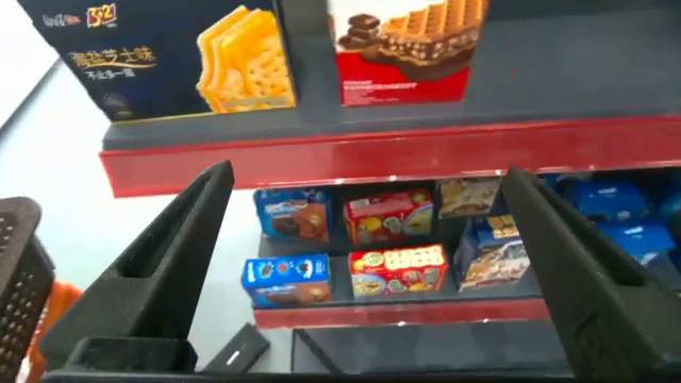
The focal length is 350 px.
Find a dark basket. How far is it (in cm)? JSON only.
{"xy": [16, 278], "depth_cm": 29.9}
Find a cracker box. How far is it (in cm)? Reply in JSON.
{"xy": [182, 53], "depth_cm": 24.4}
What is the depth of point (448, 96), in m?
0.273
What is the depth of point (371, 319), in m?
0.598
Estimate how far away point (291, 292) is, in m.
0.552
